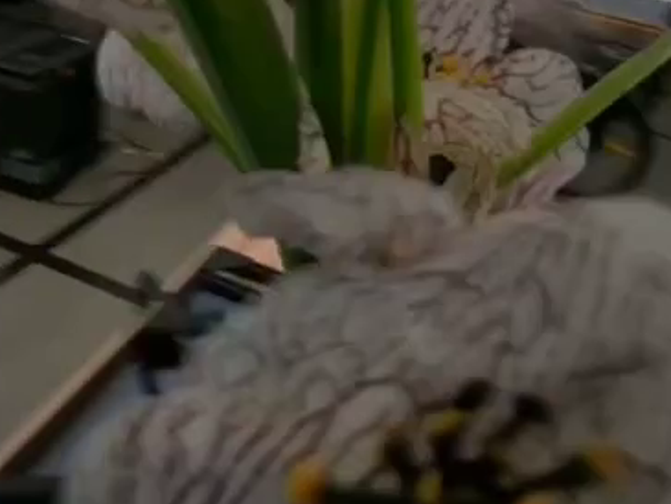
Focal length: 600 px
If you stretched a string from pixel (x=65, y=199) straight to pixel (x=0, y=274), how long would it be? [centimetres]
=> Around 54.8 centimetres, point to point.
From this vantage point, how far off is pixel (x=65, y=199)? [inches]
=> 96.6 inches from the camera.
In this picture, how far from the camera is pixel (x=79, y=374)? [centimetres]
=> I'd estimate 64.0 centimetres.
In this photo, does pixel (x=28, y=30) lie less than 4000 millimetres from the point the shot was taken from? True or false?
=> true
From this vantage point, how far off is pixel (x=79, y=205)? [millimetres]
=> About 2437 millimetres from the camera.
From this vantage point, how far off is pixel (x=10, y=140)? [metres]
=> 2.337 metres.
